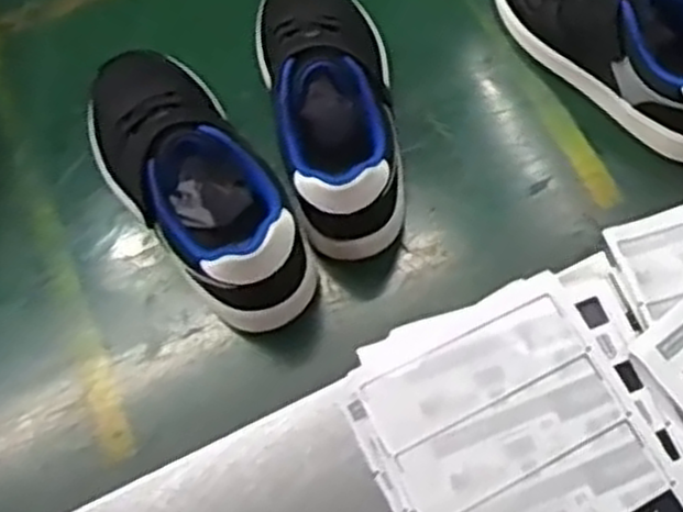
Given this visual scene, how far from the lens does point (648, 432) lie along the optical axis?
0.488 metres

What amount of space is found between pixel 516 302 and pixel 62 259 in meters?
0.305

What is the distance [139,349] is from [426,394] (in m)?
0.189

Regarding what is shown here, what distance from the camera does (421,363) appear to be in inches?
20.23

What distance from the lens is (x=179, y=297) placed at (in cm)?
58.9

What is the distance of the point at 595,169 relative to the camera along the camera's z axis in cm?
59.1

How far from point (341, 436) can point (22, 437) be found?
19.2 centimetres

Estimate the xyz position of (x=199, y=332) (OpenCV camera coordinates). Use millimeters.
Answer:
(-84, 46, 581)

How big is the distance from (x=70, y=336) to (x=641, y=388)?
357 mm

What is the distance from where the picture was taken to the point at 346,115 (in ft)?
1.883

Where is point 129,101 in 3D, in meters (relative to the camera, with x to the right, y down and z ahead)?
(-0.133, -0.103, 0.587)

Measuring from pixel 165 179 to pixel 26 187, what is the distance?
145 millimetres

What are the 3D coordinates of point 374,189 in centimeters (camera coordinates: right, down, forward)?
(2.3, -4.1, 52.6)

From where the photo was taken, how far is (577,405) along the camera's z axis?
0.497m

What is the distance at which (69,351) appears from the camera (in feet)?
1.937

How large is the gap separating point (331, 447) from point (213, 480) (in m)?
0.068

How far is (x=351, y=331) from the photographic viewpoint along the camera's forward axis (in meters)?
0.580

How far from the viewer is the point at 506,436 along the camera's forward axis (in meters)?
0.494
